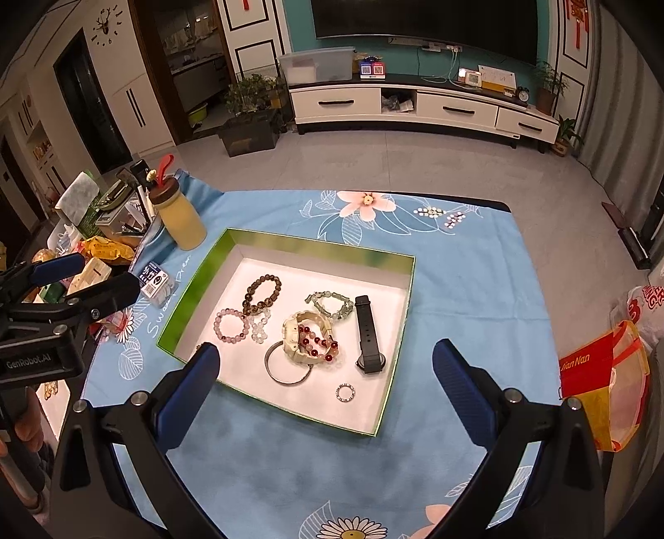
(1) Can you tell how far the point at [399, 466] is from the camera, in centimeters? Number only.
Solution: 21.4
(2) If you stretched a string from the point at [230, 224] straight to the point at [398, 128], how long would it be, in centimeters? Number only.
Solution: 158.2
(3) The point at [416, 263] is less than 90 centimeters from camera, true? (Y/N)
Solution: Y
